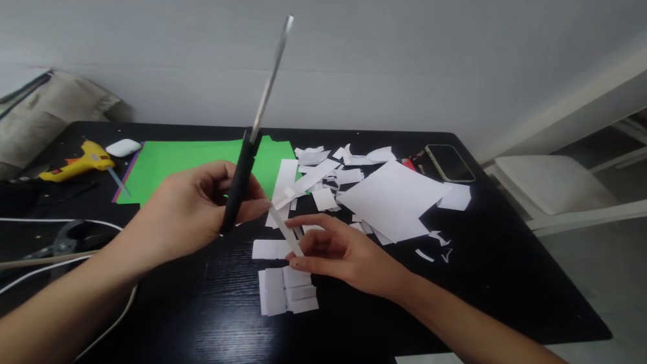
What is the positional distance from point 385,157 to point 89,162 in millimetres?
615

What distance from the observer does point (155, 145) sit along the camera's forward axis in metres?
0.437

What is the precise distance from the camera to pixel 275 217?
0.211m

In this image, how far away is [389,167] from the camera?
0.481 m

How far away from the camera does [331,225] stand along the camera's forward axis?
234 mm

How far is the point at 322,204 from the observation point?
15.40 inches

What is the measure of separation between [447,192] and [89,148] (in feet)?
2.427

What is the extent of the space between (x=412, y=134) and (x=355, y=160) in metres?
0.213

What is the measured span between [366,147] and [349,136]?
0.072m

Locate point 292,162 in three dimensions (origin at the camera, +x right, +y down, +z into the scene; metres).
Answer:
(-0.070, -0.056, 0.458)

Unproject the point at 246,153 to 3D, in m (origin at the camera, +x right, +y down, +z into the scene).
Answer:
(-0.055, -0.027, 0.144)

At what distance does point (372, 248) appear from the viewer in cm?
21.5

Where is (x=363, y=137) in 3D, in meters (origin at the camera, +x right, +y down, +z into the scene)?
(0.103, -0.153, 0.569)

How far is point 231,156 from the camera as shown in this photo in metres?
0.466

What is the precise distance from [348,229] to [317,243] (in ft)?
0.165

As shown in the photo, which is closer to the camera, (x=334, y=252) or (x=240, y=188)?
(x=240, y=188)

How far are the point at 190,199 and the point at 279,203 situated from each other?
23.3 centimetres

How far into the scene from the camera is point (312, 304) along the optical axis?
0.900 feet

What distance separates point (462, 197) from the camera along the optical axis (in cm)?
45.2
